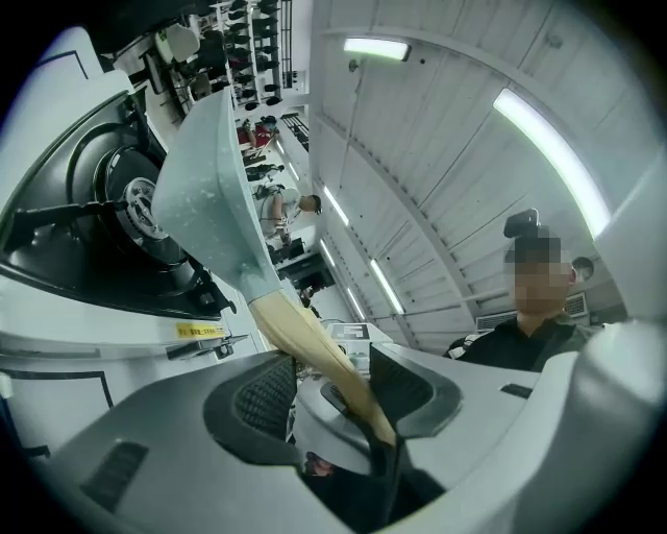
So how far is the spot at pixel (435, 277) from the spot at pixel (310, 283), in m? A rough figure will do. About 2.9 m
Ranking the spot at pixel (338, 272) and the spot at pixel (344, 143) by distance from the camera, which comes out farther? The spot at pixel (338, 272)
Looking at this photo, is the spot at pixel (435, 277) or the spot at pixel (310, 283) farther from where the picture was taken? The spot at pixel (310, 283)
